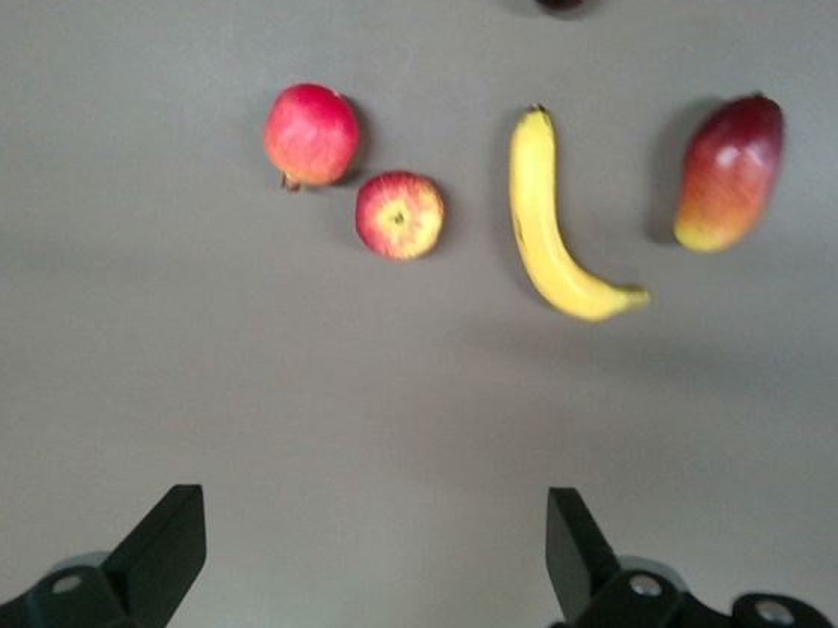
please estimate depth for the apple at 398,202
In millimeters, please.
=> I'd estimate 461 mm.
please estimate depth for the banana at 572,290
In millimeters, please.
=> I'd estimate 488 mm.
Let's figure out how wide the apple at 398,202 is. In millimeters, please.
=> Maybe 70 mm.
